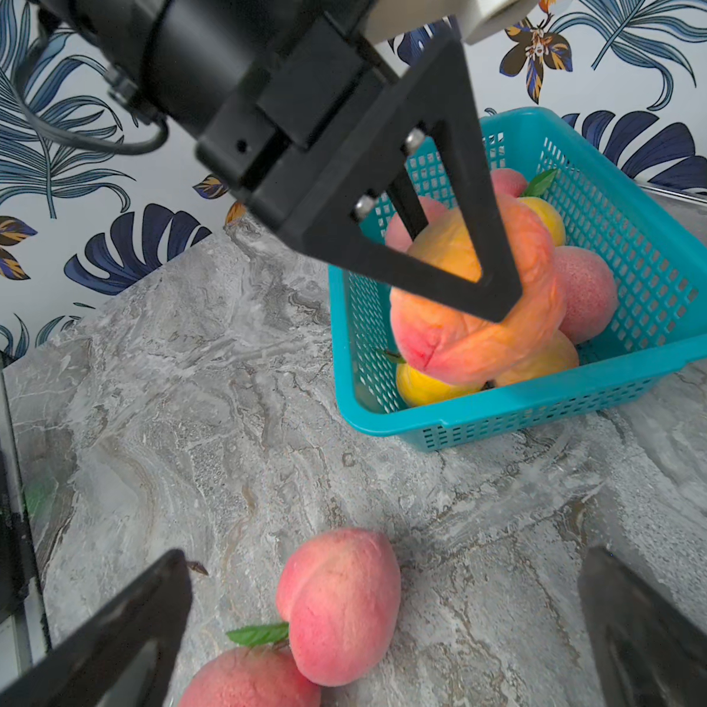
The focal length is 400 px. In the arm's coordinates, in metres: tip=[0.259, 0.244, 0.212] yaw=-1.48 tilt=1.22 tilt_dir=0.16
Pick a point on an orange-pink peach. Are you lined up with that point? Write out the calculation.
Orange-pink peach: pixel (251, 676)
Where the gripper would land if lowered straight down: (450, 677)
Gap right in the image ~ -0.103 m
Gap up in the image ~ -0.004 m
Image right, in the arm's axes = (cos(yaw), sin(yaw)) = (cos(-1.48), sin(-1.48)) = (0.091, -0.996)
Image up, in the arm's axes = (-sin(yaw), cos(yaw)) = (0.996, 0.091)
Move = gap right * image right + gap up * image up = -0.103 * (0.091, -0.996) + (-0.004) * (0.996, 0.091) = (-0.013, 0.102) m
New position = tip + move = (0.259, 0.244) + (-0.013, 0.102) = (0.246, 0.346) m
Distance to move = sqrt((-0.013)**2 + 0.102**2) = 0.103 m
Lined up (within 0.02 m)? 0.103 >= 0.02, so no
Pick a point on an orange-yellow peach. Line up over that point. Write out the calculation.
Orange-yellow peach: pixel (342, 585)
Where the gripper would land if lowered straight down: (450, 677)
Gap right in the image ~ -0.051 m
Gap up in the image ~ 0.031 m
Image right, in the arm's axes = (cos(yaw), sin(yaw)) = (cos(-1.48), sin(-1.48)) = (0.091, -0.996)
Image up, in the arm's axes = (-sin(yaw), cos(yaw)) = (0.996, 0.091)
Move = gap right * image right + gap up * image up = -0.051 * (0.091, -0.996) + 0.031 * (0.996, 0.091) = (0.026, 0.054) m
New position = tip + move = (0.259, 0.244) + (0.026, 0.054) = (0.285, 0.298) m
Distance to move = sqrt(0.026**2 + 0.054**2) = 0.060 m
Lined up to begin with (within 0.02 m)? 0.060 >= 0.02, so no
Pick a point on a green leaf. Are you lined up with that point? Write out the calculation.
Green leaf: pixel (274, 631)
Where the gripper would land if lowered straight down: (450, 677)
Gap right in the image ~ -0.099 m
Gap up in the image ~ 0.016 m
Image right, in the arm's axes = (cos(yaw), sin(yaw)) = (cos(-1.48), sin(-1.48)) = (0.091, -0.996)
Image up, in the arm's axes = (-sin(yaw), cos(yaw)) = (0.996, 0.091)
Move = gap right * image right + gap up * image up = -0.099 * (0.091, -0.996) + 0.016 * (0.996, 0.091) = (0.007, 0.100) m
New position = tip + move = (0.259, 0.244) + (0.007, 0.100) = (0.266, 0.344) m
Distance to move = sqrt(0.007**2 + 0.100**2) = 0.100 m
Lined up (within 0.02 m)? 0.100 >= 0.02, so no
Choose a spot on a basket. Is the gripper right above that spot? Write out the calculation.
Basket: pixel (687, 315)
Where the gripper would land if lowered straight down: (450, 677)
Gap right in the image ~ 0.187 m
Gap up in the image ~ 0.175 m
Image right, in the arm's axes = (cos(yaw), sin(yaw)) = (cos(-1.48), sin(-1.48)) = (0.091, -0.996)
Image up, in the arm's axes = (-sin(yaw), cos(yaw)) = (0.996, 0.091)
Move = gap right * image right + gap up * image up = 0.187 * (0.091, -0.996) + 0.175 * (0.996, 0.091) = (0.191, -0.170) m
New position = tip + move = (0.259, 0.244) + (0.191, -0.170) = (0.450, 0.074) m
Distance to move = sqrt(0.191**2 + (-0.170)**2) = 0.256 m
Lined up (within 0.02 m)? 0.256 >= 0.02, so no
